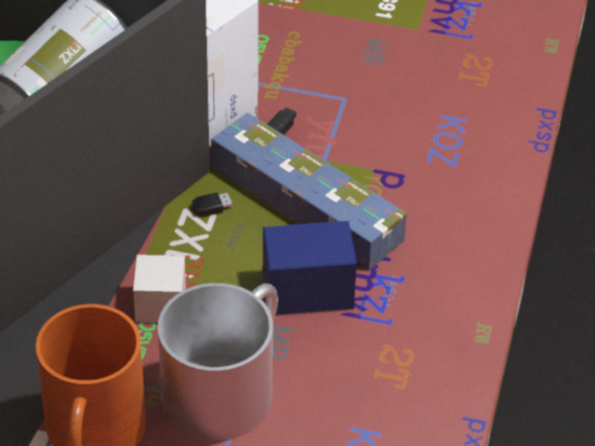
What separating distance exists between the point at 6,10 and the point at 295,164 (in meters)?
0.331

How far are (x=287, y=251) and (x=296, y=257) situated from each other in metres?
0.010

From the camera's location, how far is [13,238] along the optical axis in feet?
5.248

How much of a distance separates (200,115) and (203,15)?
0.112 metres

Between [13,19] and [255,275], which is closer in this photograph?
[255,275]

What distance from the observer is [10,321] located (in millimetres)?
1658

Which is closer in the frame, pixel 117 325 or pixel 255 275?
pixel 117 325

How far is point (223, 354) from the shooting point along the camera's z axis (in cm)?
163.8

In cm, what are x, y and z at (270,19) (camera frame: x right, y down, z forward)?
(-2.7, -20.2, 194.5)

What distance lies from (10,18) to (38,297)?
326 mm

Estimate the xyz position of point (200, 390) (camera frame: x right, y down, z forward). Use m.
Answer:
(-0.076, 0.132, 1.537)

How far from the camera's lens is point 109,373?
5.250ft

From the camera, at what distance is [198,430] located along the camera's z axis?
5.166ft

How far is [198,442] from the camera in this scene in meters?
1.579

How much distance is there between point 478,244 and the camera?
173.7 centimetres

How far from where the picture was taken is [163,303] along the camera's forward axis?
1.649m

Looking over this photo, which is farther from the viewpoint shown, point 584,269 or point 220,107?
point 584,269
